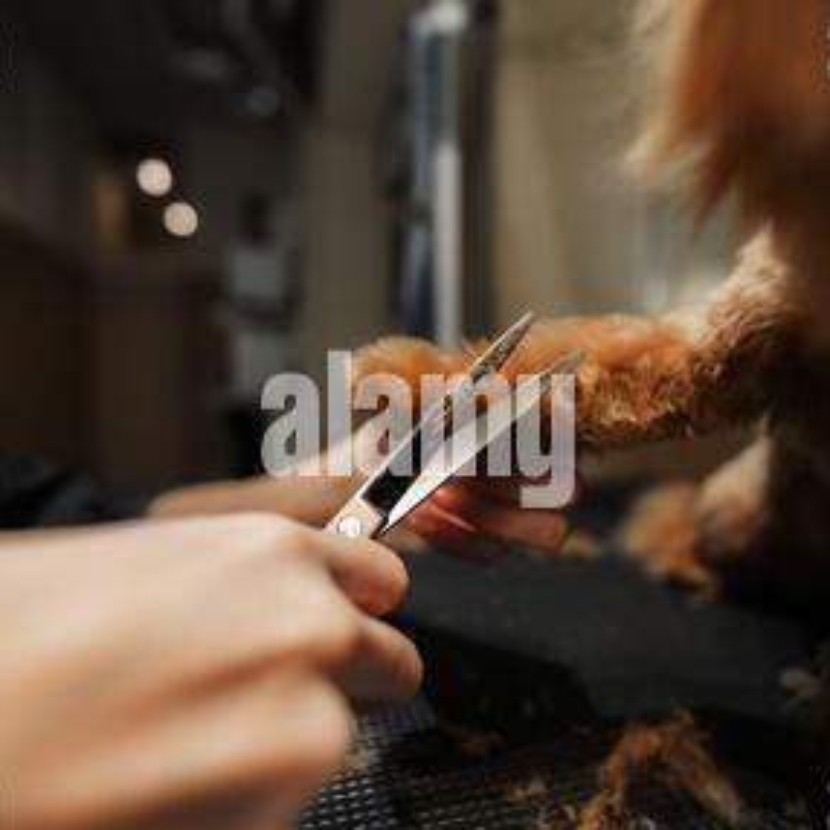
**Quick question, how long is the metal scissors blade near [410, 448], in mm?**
78 mm.

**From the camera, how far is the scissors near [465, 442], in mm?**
291 mm.

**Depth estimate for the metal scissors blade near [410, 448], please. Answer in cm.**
29.2 cm.

